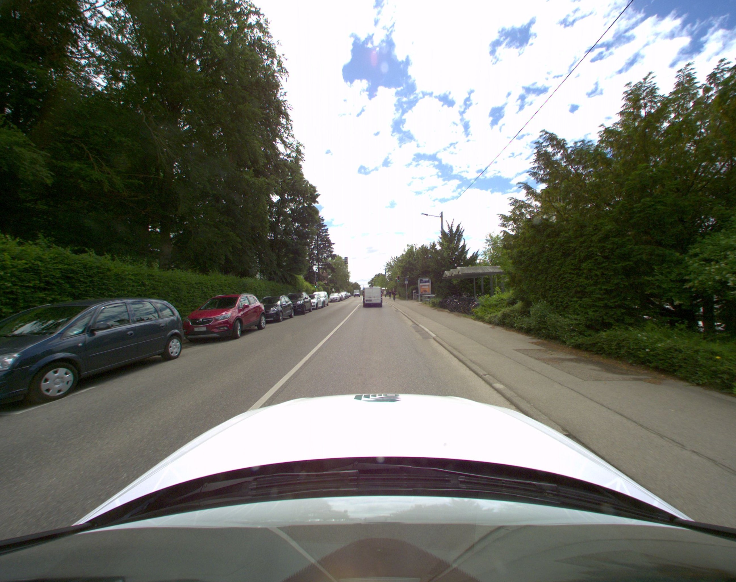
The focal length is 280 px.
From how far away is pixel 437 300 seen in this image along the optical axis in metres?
22.1

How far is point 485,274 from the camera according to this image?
1687 cm

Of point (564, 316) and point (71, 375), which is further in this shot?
point (564, 316)

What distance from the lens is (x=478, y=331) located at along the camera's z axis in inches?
374

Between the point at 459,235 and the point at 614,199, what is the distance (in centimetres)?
1823

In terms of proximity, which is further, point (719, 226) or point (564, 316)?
point (564, 316)

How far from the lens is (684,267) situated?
4.79 metres

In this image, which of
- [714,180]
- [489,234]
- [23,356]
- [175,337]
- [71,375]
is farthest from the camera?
[489,234]

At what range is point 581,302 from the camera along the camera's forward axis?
6399 mm

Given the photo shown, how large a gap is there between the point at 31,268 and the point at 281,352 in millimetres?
6815

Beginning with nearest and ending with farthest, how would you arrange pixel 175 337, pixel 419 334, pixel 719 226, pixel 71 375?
pixel 71 375 → pixel 719 226 → pixel 175 337 → pixel 419 334

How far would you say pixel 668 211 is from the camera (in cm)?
526

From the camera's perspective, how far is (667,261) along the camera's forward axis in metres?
5.37

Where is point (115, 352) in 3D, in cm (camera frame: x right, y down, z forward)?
(-496, 119, 530)

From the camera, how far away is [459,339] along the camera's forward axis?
8.08 meters

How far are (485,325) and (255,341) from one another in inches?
332

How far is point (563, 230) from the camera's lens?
682 cm

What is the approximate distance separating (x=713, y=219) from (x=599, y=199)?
172cm

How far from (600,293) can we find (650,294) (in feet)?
2.72

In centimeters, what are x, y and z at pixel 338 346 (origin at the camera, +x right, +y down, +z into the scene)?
(-97, 157, 767)

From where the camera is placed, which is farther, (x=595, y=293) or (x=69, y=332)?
(x=595, y=293)

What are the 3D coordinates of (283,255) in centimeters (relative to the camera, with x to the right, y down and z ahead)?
(-940, -345, 2887)

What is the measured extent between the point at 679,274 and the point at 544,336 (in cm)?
351
